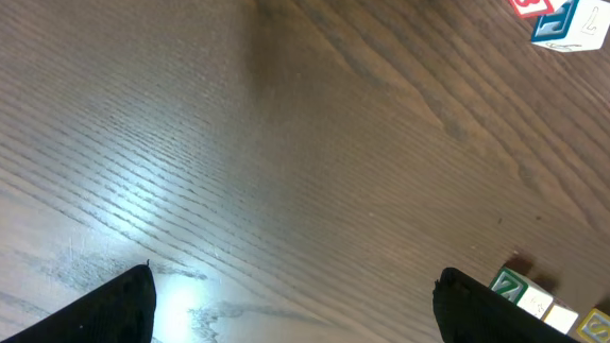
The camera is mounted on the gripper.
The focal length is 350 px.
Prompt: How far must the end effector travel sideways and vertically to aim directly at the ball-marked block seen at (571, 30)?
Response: 0.188 m right; 0.052 m up

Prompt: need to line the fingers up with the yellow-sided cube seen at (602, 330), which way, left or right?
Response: right

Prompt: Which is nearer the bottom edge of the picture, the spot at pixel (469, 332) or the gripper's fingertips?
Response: the spot at pixel (469, 332)

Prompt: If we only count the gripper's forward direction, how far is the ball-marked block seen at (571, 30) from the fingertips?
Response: roughly 0.178 m

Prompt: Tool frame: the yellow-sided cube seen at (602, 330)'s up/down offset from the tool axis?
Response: 0.213 m down

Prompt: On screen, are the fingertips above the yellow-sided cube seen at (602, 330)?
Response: yes

